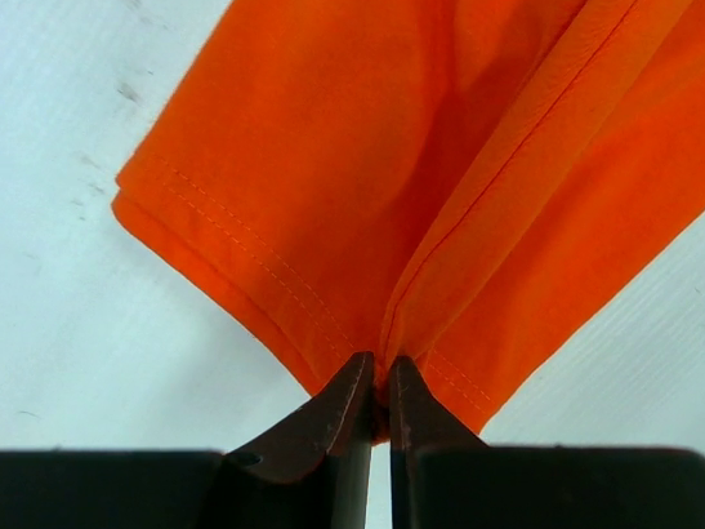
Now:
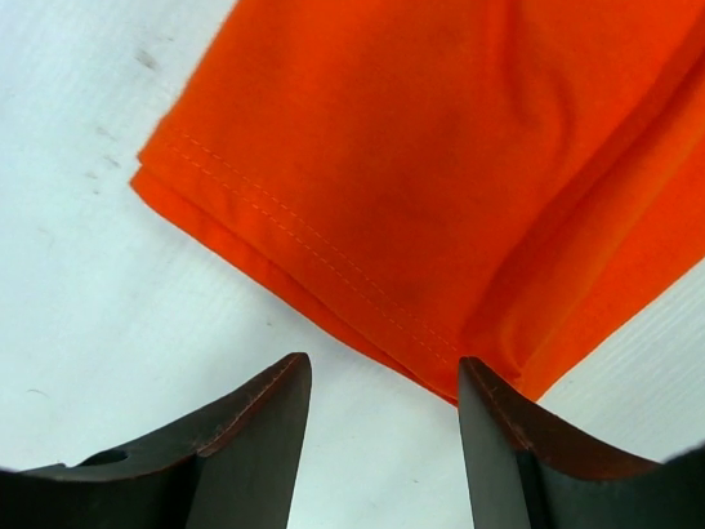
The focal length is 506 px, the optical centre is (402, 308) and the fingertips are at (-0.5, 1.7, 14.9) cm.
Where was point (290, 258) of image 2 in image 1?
[252, 276]
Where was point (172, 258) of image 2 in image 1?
[145, 278]
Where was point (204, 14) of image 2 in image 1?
[181, 49]
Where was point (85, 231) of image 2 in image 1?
[72, 255]
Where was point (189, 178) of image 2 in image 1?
[158, 198]
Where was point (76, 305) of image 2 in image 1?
[61, 326]
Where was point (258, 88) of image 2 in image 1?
[228, 113]
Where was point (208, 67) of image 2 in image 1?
[181, 94]
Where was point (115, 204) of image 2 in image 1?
[99, 228]
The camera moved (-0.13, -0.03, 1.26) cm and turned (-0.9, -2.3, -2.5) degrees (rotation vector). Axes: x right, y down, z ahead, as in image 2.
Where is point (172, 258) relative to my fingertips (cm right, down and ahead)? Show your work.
Same point in image 1: (145, 278)
Lens distortion: small
Without the rotation = (145, 278) rotated by (0.9, 2.3, 2.5) degrees = (171, 260)
Parallax in y = 260 − 258 = 2 px, too small to triangulate
Depth by eye ≈ 19.3 cm
Right of the camera = (x − centre x) × depth ÷ focal length = (172 − 402) × 19.3 ÷ 506 = -8.8 cm
Down from the camera = (y − centre y) × depth ÷ focal length = (258 − 308) × 19.3 ÷ 506 = -1.9 cm
Offset = (right, down, depth) − fingertips = (-8.8, -1.9, 19.3) − (-0.5, 1.7, 14.9) = (-8.3, -3.6, 4.4) cm
Would the fingertips close on that exact spot? no
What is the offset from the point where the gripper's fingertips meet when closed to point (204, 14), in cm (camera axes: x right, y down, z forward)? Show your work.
Same point in image 1: (181, 49)
Lens distortion: small
Without the rotation = (181, 49) rotated by (0.9, 2.3, 2.5) degrees = (215, 34)
Parallax in y = 34 − 14 = 20 px
Pixels from centre = 34 − 308 = -274 px
Depth = (focal length × move down − pixels from centre × move ahead) ÷ parallax = (506 × (-0.03) − (-274) × 1.26) ÷ 20 = (-15.18 − (-345.24)) ÷ 20 = 330.06 ÷ 20 = 16.5 cm
Right of the camera ≈ -6.6 cm
Down from the camera ≈ -9.7 cm
Offset = (right, down, depth) − fingertips = (-6.6, -9.7, 16.5) − (-0.5, 1.7, 14.9) = (-6.1, -11.4, 1.6) cm
Would the fingertips close on that exact spot? no
